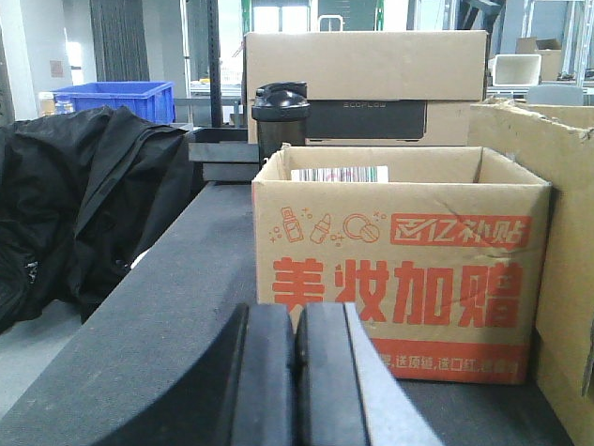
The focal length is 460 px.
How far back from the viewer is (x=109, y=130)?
1.09 meters

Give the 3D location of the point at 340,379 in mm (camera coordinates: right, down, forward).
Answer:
(7, 26, 78)

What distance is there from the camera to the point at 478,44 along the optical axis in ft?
2.75

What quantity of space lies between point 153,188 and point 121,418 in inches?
32.58

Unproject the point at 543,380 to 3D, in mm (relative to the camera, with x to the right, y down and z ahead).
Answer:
(179, 114, 348)

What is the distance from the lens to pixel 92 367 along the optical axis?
1.235 feet

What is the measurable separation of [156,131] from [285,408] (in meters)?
1.07

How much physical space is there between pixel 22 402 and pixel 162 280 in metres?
0.21

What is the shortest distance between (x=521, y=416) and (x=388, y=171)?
0.24 metres

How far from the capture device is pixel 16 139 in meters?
1.03

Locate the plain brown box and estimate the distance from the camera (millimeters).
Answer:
[565, 260], 305 millimeters

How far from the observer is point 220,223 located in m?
0.72

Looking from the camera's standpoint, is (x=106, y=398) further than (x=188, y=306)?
No

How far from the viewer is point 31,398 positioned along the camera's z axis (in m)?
0.34

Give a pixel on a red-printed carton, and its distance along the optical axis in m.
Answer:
[400, 269], 0.342 m

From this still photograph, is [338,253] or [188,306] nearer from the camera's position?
[338,253]

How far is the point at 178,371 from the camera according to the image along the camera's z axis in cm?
37.6

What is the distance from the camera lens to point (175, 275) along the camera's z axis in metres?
0.54

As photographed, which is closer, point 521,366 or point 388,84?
point 521,366
